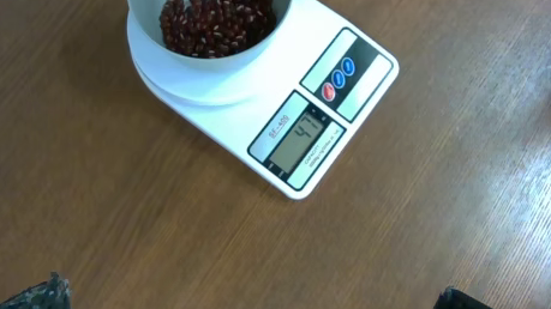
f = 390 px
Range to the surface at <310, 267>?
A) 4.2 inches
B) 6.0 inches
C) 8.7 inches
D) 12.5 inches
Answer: D
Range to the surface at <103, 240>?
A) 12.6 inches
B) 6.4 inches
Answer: A
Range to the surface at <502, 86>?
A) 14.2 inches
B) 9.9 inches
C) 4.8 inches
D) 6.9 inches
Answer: A
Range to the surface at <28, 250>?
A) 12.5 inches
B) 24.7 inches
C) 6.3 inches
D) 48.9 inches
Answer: A
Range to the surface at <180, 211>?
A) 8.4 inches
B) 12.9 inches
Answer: B
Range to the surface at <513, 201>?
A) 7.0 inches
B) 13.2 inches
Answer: B
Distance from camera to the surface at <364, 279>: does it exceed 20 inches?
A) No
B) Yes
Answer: A
